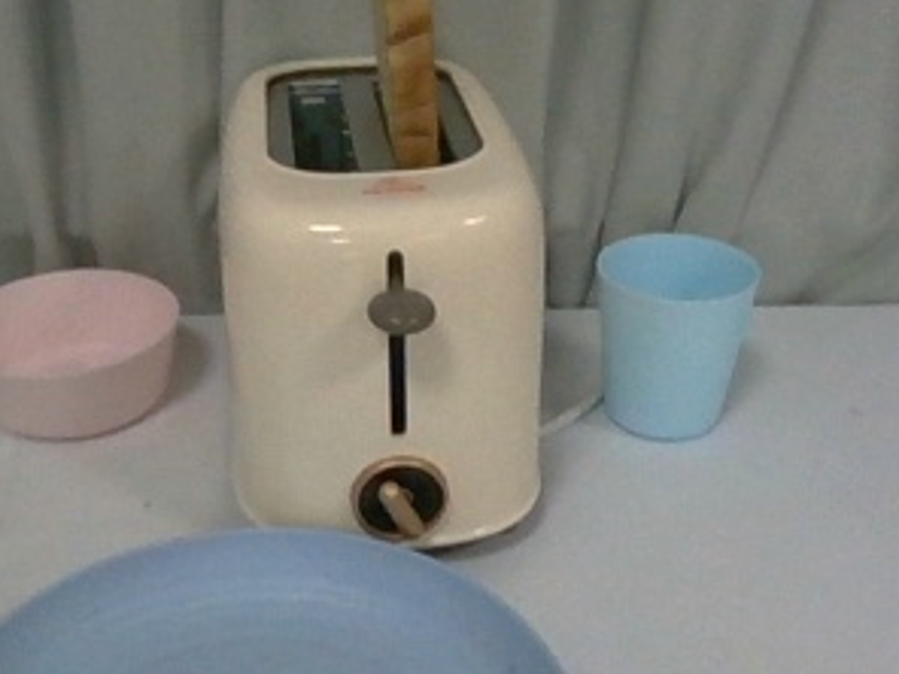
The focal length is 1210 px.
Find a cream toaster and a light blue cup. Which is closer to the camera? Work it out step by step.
Cream toaster: pixel (381, 280), depth ≈ 44.7 cm
Light blue cup: pixel (684, 371), depth ≈ 57.3 cm
Comparison: 44.7 < 57.3
Closer to the camera: cream toaster
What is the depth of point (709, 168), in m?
0.654
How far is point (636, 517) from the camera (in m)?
0.549
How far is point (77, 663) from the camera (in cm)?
45.8
